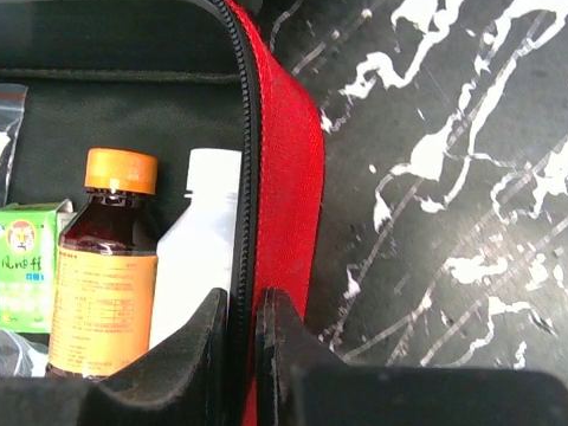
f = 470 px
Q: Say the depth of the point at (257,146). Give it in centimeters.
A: Around 12.4 cm.
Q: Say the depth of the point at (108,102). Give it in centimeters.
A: Around 22.5 cm.
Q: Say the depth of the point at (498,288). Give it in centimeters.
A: Around 18.6 cm.
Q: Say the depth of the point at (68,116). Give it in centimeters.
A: Around 22.9 cm.
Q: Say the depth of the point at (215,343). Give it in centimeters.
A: Around 9.6 cm.
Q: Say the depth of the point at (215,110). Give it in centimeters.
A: Around 21.1 cm.
